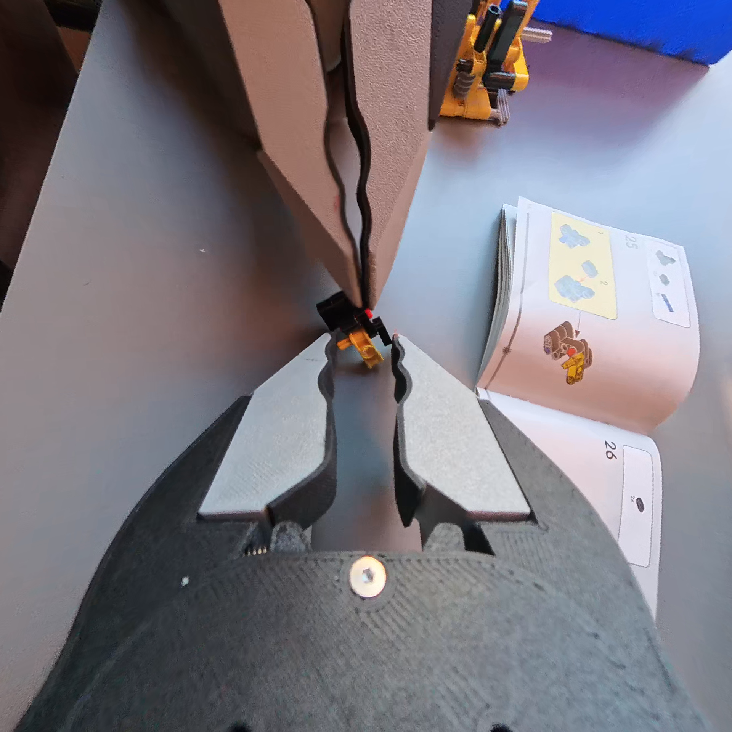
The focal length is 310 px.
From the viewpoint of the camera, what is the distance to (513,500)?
0.066 m

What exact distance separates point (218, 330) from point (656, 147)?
1.076 feet

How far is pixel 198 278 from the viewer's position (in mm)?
152

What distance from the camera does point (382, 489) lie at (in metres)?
0.142

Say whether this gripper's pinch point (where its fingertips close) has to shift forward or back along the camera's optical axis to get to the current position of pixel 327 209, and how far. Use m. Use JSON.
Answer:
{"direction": "back", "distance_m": 0.045}

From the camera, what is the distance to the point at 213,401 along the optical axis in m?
0.139

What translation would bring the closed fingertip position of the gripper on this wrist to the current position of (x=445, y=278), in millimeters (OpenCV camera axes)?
(45, -35, 20)

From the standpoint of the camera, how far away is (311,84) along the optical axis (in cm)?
9.4

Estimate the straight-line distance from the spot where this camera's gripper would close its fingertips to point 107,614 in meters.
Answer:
0.124

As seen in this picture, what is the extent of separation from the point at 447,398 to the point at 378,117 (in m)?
0.093

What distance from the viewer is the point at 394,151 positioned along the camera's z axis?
10.3cm

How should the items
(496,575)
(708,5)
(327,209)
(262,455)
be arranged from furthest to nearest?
1. (708,5)
2. (327,209)
3. (262,455)
4. (496,575)

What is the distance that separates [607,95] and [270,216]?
271 mm

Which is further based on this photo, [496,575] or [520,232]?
[520,232]

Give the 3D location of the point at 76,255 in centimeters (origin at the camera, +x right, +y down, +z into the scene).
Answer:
(-13.6, -5.2, 14.5)

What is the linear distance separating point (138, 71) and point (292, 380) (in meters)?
0.213

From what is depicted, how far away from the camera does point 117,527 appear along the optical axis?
123 millimetres

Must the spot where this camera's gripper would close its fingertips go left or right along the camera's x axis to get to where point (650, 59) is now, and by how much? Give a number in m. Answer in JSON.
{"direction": "right", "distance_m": 0.232}

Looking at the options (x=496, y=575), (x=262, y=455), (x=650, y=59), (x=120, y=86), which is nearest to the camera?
(x=496, y=575)

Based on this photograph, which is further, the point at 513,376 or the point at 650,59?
the point at 650,59

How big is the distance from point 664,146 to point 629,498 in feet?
0.841

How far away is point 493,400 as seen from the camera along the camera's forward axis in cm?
15.7

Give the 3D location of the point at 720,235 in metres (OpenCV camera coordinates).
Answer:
(0.248, -0.091, 0.214)

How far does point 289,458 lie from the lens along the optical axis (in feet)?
0.245

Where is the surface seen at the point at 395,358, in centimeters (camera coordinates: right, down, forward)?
(1.2, -0.3, 12.5)

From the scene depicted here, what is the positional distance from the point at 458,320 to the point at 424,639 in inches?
5.77
